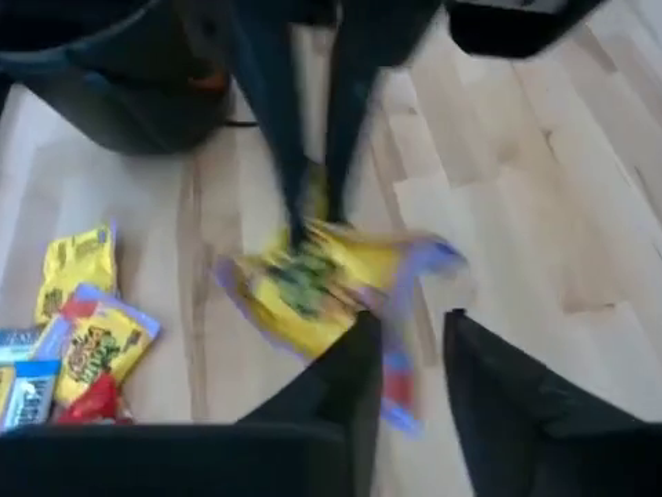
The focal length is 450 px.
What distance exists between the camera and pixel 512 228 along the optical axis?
1.063 feet

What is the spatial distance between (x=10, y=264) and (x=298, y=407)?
0.453 metres

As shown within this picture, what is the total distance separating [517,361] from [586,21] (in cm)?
46.3

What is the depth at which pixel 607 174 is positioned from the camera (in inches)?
12.83

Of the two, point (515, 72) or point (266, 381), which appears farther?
point (515, 72)

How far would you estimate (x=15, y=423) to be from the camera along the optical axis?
328mm

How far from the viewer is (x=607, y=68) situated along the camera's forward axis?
375mm

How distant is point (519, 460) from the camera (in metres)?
0.063

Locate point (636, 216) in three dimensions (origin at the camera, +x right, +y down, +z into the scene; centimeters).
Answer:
(22.3, -2.4, 30.5)

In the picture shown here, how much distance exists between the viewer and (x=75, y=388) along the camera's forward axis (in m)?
0.334

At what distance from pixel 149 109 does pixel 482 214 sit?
0.280 m

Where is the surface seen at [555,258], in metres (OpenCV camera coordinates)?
(0.160, 0.007, 0.305)

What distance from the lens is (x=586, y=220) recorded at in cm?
31.3

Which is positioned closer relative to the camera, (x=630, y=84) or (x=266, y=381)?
(x=266, y=381)

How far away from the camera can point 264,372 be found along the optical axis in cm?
31.6

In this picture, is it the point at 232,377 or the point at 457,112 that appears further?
the point at 457,112

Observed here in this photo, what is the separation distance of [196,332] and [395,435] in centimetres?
16.5
